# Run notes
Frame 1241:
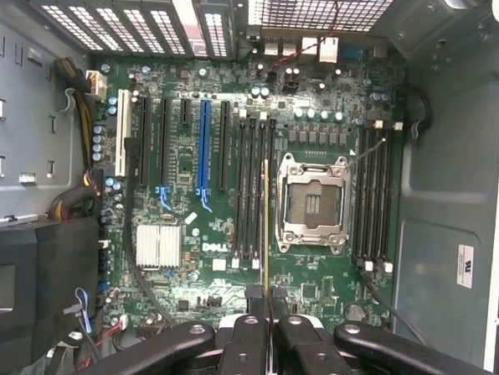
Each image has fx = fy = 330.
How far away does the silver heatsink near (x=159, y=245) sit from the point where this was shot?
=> 34.0 cm.
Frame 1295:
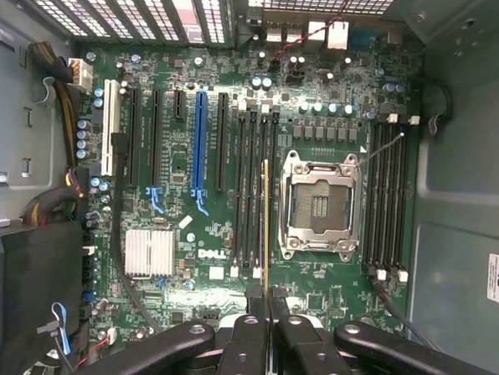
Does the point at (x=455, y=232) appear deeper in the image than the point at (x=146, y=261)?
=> No.
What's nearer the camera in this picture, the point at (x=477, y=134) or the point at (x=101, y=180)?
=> The point at (x=477, y=134).
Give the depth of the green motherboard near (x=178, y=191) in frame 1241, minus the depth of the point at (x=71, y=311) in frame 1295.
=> 7.2 cm.
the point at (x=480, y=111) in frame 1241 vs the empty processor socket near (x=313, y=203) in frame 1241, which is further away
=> The empty processor socket near (x=313, y=203) in frame 1241.
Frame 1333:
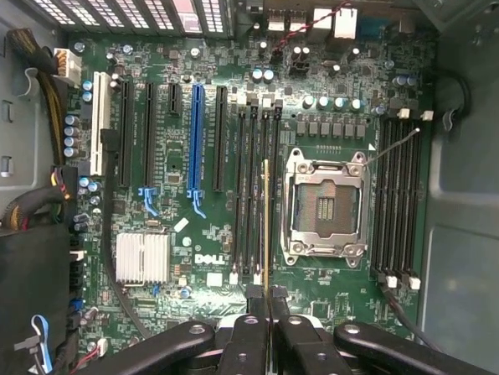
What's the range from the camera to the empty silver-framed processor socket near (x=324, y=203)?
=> 29.0 cm.
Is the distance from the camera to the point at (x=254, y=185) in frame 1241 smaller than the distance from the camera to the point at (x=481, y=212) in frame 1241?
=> No.
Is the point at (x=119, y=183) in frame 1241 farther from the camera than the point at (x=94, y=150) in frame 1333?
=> Yes.
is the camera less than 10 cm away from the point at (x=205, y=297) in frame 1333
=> No.
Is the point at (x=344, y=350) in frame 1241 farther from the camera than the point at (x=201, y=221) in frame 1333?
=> No.
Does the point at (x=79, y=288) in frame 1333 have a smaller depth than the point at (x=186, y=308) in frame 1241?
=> Yes.
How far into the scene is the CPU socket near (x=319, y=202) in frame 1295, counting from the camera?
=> 31.2 cm.
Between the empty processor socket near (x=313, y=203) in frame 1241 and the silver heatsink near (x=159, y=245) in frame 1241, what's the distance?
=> 16.6 cm.
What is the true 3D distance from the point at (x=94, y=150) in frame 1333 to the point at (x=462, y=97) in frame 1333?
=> 30.2 cm.
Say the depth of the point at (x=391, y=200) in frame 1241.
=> 34.6 cm.
